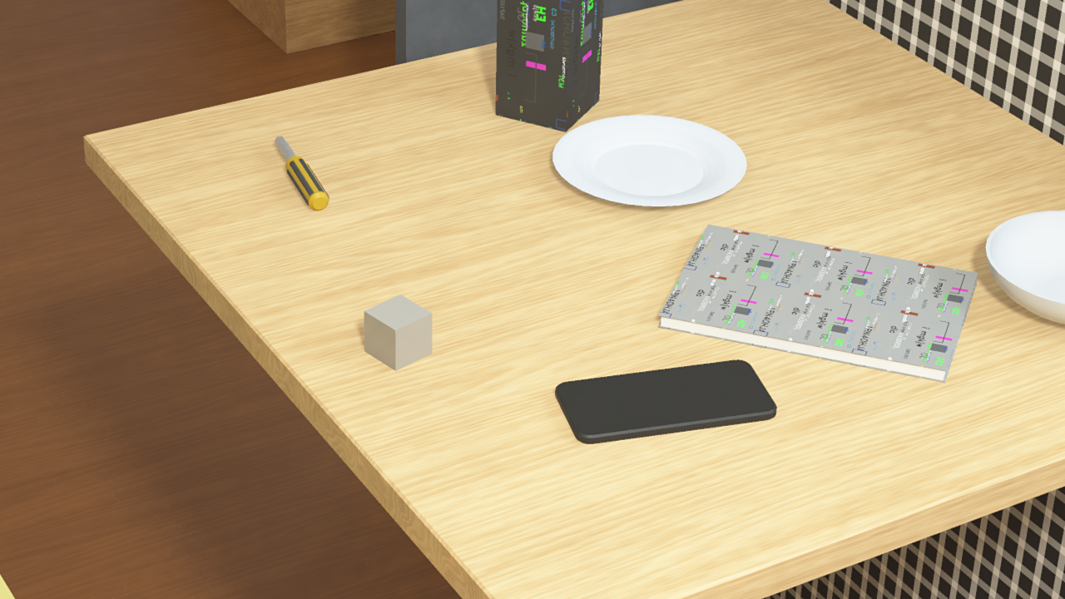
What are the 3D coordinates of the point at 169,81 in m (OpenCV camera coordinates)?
(-0.670, -0.401, 4.186)

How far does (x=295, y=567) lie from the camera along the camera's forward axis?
297.4 centimetres

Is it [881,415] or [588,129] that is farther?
[588,129]

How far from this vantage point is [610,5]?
3334 mm

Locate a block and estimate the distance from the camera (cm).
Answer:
[398,332], 167.7 cm

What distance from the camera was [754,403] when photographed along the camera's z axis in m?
1.653

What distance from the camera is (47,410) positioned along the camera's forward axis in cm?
326.9

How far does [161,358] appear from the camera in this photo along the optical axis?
3.392 meters

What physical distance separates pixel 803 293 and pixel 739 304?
0.180 ft

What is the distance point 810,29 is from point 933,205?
35.8 cm

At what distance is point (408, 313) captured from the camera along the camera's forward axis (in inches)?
66.71

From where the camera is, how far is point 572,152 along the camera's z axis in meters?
1.971

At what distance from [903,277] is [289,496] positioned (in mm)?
1474

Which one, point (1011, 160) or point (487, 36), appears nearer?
point (1011, 160)

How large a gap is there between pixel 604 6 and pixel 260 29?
122.9 cm

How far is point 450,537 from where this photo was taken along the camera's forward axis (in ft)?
4.994

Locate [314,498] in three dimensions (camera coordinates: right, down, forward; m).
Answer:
(-0.299, 0.272, 3.104)

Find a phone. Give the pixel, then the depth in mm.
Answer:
(664,401), 1652 mm
